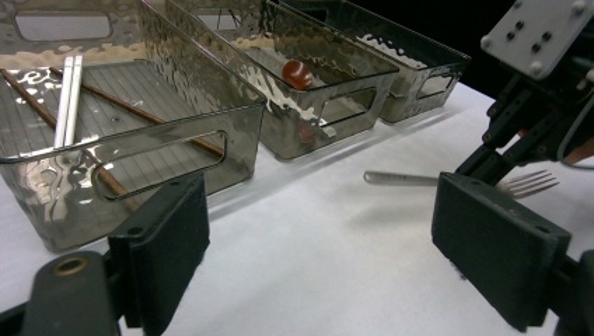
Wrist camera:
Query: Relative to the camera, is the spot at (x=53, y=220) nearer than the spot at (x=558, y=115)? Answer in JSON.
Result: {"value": true}
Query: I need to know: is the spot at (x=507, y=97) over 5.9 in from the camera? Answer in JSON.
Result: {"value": true}
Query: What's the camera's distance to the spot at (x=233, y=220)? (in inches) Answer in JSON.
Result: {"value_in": 9}
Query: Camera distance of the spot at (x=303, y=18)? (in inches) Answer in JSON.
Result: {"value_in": 17}
